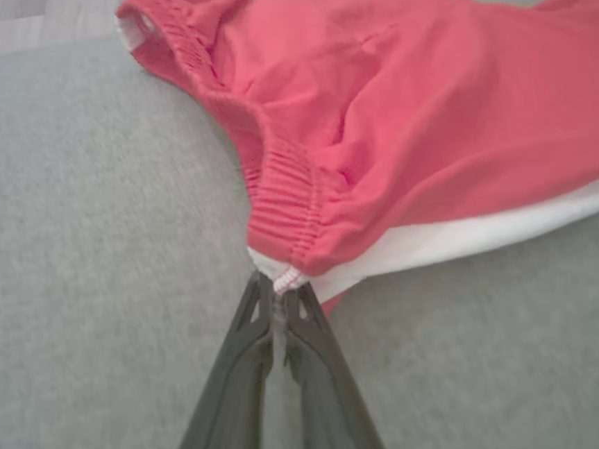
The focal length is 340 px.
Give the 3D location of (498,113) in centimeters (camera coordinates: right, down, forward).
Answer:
(9.1, -5.1, 16.2)

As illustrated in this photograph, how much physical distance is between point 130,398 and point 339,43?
0.565 feet

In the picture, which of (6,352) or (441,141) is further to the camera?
(441,141)

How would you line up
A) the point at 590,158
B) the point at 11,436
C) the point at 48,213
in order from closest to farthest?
the point at 11,436 < the point at 48,213 < the point at 590,158

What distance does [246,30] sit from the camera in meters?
0.173

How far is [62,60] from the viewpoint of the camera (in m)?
0.195

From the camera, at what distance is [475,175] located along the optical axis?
0.139 metres

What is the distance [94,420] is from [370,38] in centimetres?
20.1

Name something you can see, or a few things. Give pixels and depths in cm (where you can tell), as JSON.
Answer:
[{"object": "elastic waistband", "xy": [284, 206]}, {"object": "garment", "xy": [444, 115], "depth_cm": 14.7}]

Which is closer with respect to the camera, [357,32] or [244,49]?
[244,49]

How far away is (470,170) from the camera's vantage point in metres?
0.137

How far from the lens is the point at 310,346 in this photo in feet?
0.249

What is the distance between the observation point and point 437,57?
0.562 feet

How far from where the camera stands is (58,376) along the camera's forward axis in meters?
0.100

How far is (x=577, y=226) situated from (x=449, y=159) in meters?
0.063

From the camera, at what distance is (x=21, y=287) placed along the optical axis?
0.375ft

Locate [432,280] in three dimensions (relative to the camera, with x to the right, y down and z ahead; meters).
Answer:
(0.050, 0.021, 0.128)
